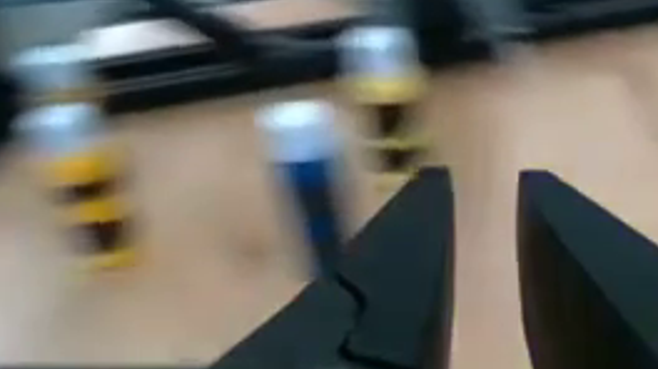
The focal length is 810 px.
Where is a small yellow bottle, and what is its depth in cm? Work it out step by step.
Position in the image: (66, 133)
Endpoints: (54, 105), (125, 265)
Apparent size = sqrt((125 - 54)^2 + (265 - 105)^2) = 175 px
Physical size ≈ 10.4 cm
Depth = focal length * physical size / apparent size = 810 * 10.4 / 175 = 48.1 cm
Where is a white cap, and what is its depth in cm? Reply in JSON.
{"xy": [300, 120], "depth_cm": 40.2}
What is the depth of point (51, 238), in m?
0.514
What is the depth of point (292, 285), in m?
0.440
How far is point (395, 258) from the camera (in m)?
0.077
